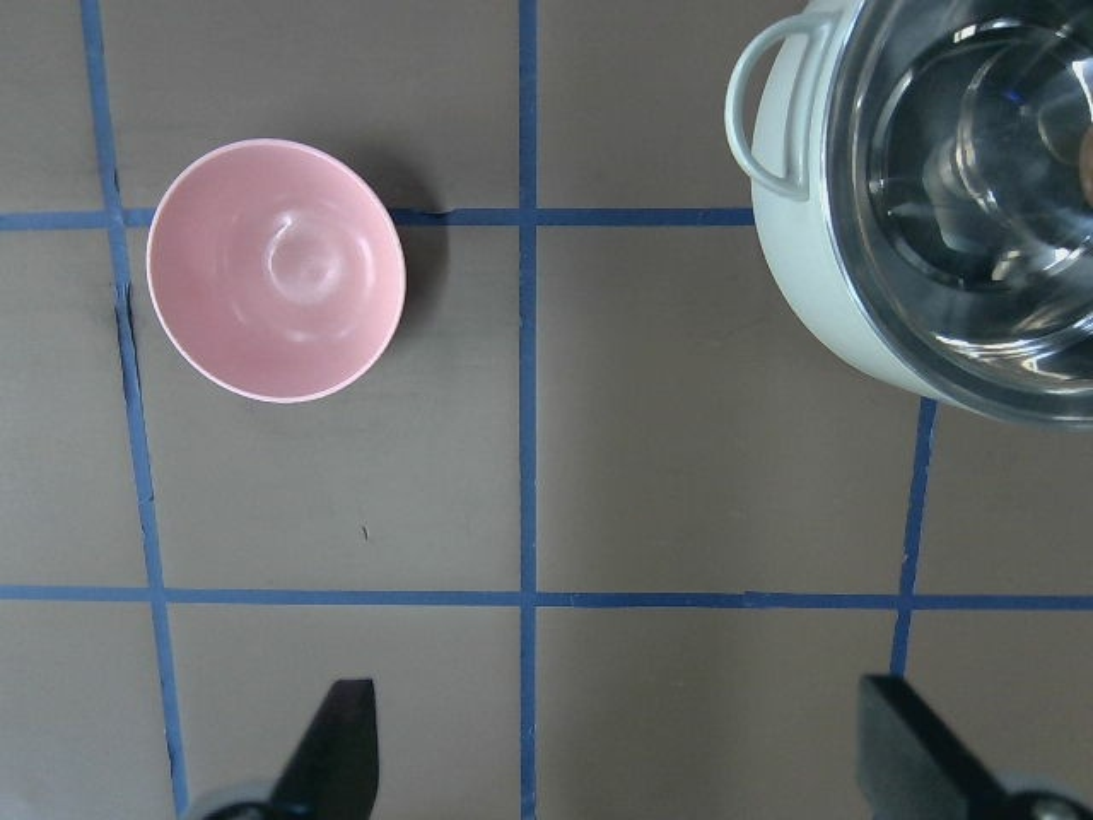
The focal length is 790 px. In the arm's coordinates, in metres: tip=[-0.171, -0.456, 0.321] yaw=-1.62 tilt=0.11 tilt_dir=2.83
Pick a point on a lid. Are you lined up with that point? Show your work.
Lid: at (958, 144)
Where the gripper would land: (587, 394)
Error right in the image ≈ 0.188 m
Error up in the image ≈ 0.136 m
Image right, in the arm's axes = (cos(yaw), sin(yaw)) = (cos(-1.62), sin(-1.62)) = (-0.049, -0.999)
Image up, in the arm's axes = (-sin(yaw), cos(yaw)) = (0.999, -0.049)
Move = error right * image right + error up * image up = 0.188 * (-0.049, -0.999) + 0.136 * (0.999, -0.049) = (0.127, -0.194) m
New position = tip + move = (-0.171, -0.456) + (0.127, -0.194) = (-0.044, -0.650) m
Length of the move = sqrt(0.127^2 + (-0.194)^2) = 0.232 m
Lined up (within 0.02 m)? 0.232 >= 0.02, so no
